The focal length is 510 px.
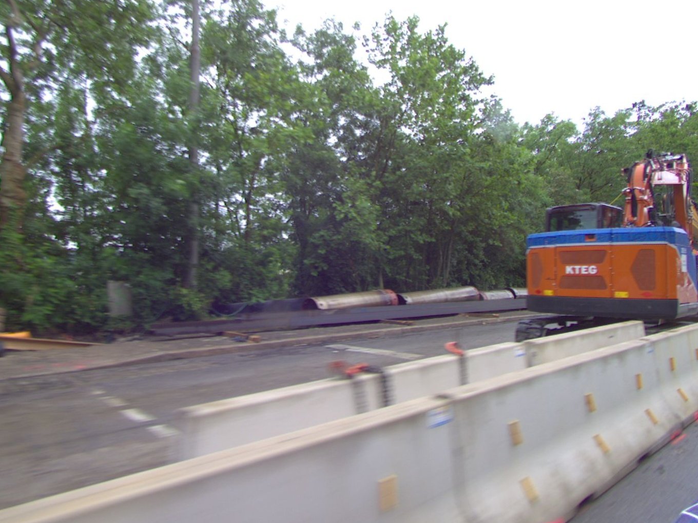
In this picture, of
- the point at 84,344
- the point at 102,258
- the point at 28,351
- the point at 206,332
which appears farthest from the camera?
the point at 102,258

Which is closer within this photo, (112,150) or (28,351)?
(28,351)

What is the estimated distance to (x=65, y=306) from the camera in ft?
34.7

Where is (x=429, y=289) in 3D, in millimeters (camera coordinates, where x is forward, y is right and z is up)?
(20230, 3053, -1038)

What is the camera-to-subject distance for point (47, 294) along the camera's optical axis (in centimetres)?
1011

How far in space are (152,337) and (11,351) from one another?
2485 millimetres

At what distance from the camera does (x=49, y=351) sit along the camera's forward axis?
7876mm

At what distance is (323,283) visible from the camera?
17724 millimetres

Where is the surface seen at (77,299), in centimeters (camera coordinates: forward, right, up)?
(1048, -590, -79)

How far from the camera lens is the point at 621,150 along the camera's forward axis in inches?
1465

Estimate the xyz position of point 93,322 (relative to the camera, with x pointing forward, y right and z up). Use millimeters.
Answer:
(10797, -5683, -1320)

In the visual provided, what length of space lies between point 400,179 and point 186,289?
9.76 metres

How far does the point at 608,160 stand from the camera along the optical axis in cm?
3653

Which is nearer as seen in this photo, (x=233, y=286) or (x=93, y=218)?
(x=93, y=218)

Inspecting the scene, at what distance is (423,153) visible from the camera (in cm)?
1796

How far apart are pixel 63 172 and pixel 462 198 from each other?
1427 centimetres

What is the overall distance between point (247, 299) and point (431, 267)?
32.2 ft

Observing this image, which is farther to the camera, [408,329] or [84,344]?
[408,329]

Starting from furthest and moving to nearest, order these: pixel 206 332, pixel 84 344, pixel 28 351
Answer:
pixel 206 332 → pixel 84 344 → pixel 28 351

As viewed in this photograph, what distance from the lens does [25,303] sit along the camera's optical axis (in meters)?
9.76

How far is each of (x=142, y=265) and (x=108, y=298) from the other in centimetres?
130

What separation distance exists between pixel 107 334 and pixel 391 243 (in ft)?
40.3

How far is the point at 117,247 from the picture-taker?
40.0 ft
